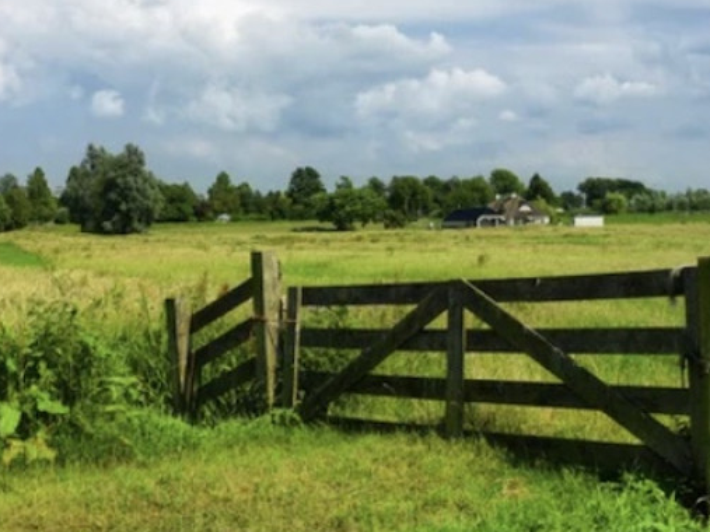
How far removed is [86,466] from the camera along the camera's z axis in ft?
27.4

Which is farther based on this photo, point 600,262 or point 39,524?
point 600,262

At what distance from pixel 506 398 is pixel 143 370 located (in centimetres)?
418

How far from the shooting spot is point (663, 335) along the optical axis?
24.3ft

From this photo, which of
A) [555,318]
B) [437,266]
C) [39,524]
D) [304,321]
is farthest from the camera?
[437,266]

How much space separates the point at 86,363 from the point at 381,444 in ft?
9.51

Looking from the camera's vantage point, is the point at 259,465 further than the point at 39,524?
Yes

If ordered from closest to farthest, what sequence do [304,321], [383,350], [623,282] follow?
[623,282]
[383,350]
[304,321]

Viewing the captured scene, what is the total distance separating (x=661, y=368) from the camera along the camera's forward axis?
542 inches

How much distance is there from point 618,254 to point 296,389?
43.3m

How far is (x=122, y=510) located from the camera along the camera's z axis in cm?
678

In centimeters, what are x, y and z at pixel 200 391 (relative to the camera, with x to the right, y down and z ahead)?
(-154, 125, 1074)

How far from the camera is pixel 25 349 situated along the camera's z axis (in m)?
9.39

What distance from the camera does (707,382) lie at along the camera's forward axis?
699 cm

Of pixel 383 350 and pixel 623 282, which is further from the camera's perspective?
pixel 383 350

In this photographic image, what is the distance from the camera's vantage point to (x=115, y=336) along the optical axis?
36.5ft

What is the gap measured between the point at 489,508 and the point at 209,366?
4.92m

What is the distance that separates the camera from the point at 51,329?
31.7 ft

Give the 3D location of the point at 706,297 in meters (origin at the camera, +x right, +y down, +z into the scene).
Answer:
(2.16, 0.19, 6.97)

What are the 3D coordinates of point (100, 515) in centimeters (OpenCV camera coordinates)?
(-159, 156, 666)

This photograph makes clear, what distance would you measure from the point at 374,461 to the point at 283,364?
2.33 meters

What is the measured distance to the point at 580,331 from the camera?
315 inches

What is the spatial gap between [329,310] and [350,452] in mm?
2929
